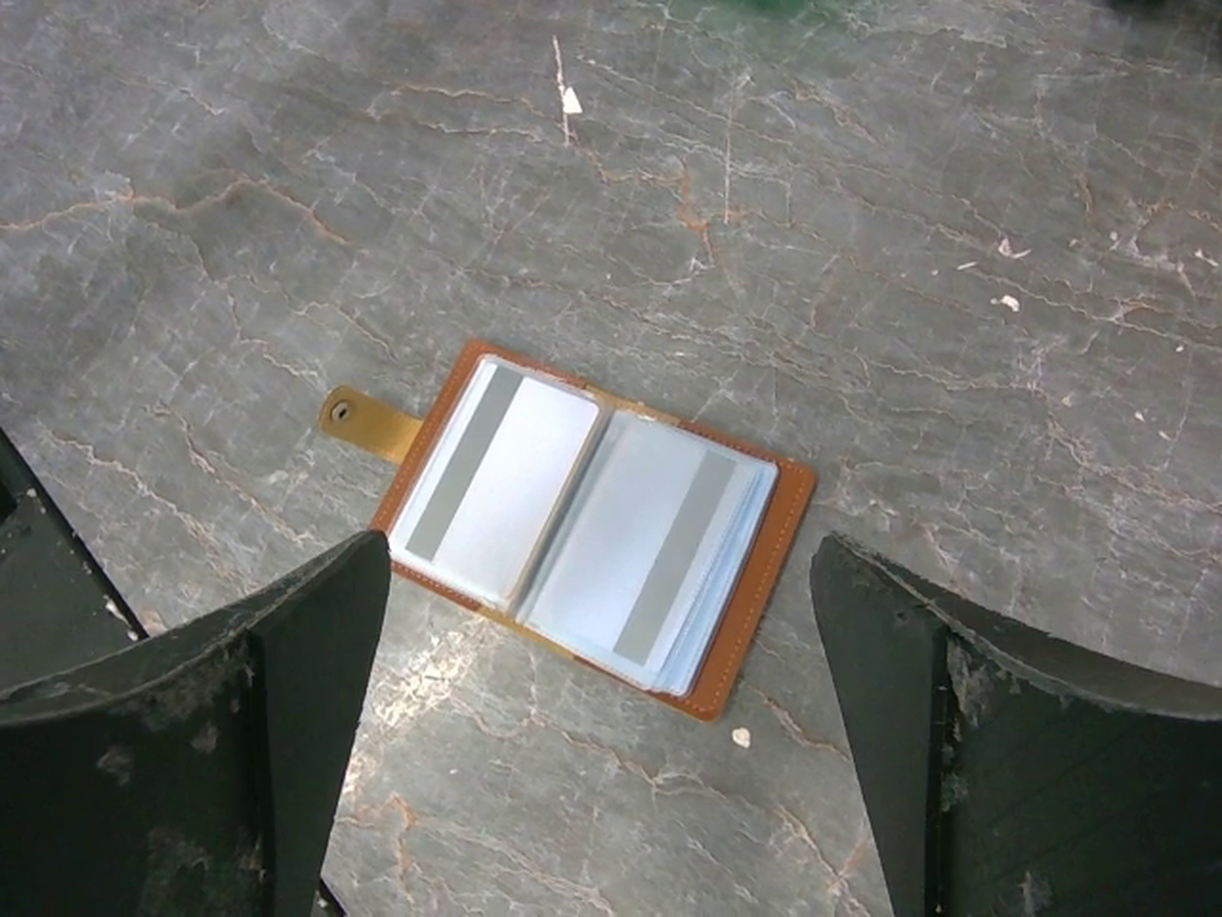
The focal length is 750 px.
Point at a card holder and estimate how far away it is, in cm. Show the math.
Location: (422, 447)
Endpoints: (498, 619), (593, 388)
Apparent span = √((593 - 498)² + (619 - 388)²) = 250 px
Actual span ≈ 10.0 cm
Depth = focal length · actual span / apparent span = 750 · 10.0 / 250 = 30.0 cm
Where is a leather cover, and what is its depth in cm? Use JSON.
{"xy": [795, 482], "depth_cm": 29.0}
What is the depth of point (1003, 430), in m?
0.29
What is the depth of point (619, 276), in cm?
33.3
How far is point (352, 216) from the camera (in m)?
0.37
